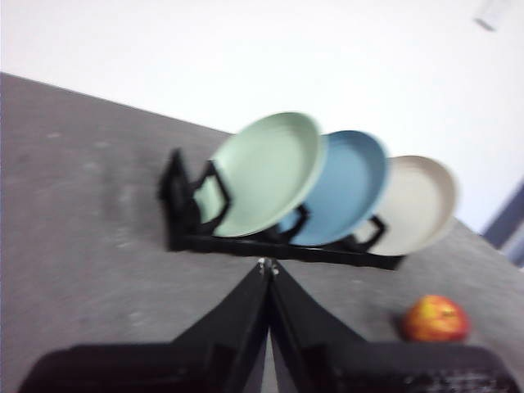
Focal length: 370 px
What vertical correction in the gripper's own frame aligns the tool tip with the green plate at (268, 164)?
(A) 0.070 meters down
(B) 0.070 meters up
A
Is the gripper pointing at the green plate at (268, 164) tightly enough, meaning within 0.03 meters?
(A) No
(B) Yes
A
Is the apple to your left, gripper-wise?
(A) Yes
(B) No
B
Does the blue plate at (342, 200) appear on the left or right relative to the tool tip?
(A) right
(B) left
A
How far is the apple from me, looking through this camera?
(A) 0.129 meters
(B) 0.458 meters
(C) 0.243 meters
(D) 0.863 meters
B
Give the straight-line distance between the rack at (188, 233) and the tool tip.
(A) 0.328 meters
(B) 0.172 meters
A
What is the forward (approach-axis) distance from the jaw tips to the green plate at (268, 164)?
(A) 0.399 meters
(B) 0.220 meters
A
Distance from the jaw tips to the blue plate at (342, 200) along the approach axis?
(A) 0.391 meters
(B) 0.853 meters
A
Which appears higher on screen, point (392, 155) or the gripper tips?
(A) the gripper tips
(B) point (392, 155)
B
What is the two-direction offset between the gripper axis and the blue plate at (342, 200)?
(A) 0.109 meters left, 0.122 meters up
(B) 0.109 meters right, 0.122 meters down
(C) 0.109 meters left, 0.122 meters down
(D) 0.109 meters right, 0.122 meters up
B
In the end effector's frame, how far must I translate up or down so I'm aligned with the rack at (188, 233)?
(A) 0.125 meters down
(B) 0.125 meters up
A
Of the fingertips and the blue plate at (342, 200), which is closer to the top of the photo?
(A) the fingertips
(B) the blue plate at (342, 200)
B
